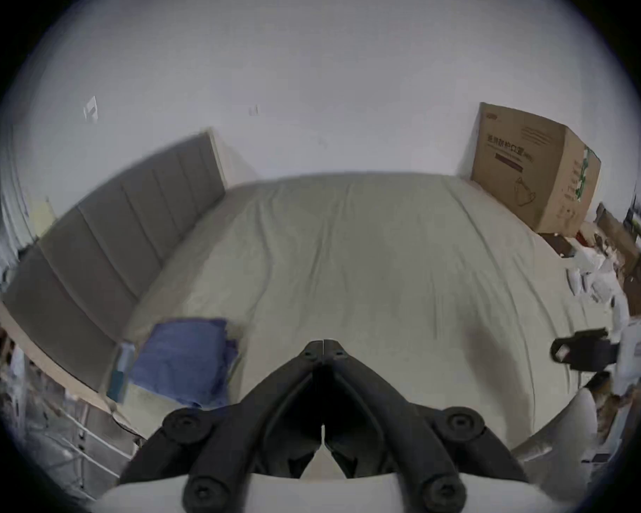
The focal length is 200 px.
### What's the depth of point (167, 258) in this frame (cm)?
58.5 centimeters.

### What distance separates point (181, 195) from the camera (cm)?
About 66.2 centimeters from the camera.

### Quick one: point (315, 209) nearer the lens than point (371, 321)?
No

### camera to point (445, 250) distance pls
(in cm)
That's 47.9 centimeters.

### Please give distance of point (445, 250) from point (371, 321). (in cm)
approx 30.9 centimeters

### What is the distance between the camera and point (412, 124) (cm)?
Somewhere near 82.3 centimeters.

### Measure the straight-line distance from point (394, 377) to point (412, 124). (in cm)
~110.4 centimeters

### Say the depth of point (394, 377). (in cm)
26.8 centimeters, roughly.

